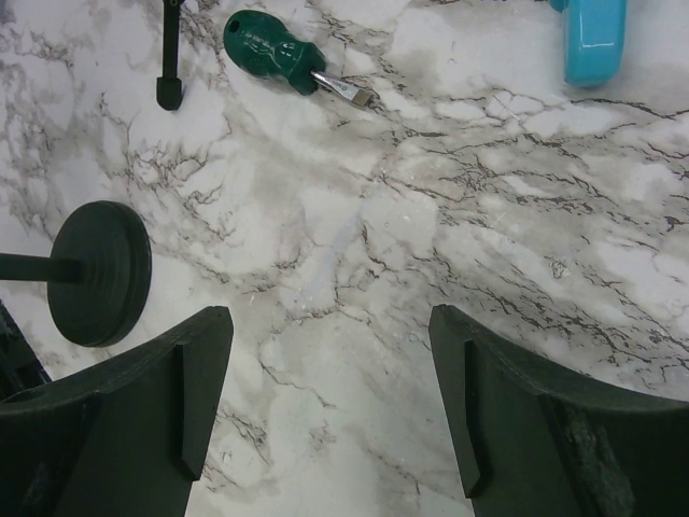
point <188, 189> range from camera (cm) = 28.5
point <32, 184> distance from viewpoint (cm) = 38.8
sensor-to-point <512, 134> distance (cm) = 18.8
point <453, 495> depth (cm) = 18.5
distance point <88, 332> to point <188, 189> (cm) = 12.7
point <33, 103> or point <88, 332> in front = point <88, 332>
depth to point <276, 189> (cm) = 24.9
